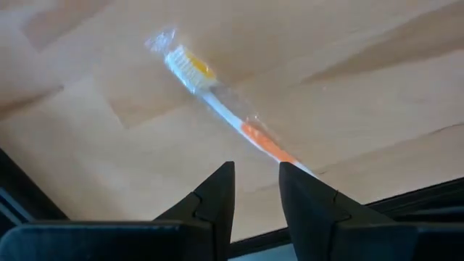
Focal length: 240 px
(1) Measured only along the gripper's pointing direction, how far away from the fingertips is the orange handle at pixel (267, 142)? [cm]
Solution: Still 7 cm.
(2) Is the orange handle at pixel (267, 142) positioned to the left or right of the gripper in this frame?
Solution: Right, that's it.
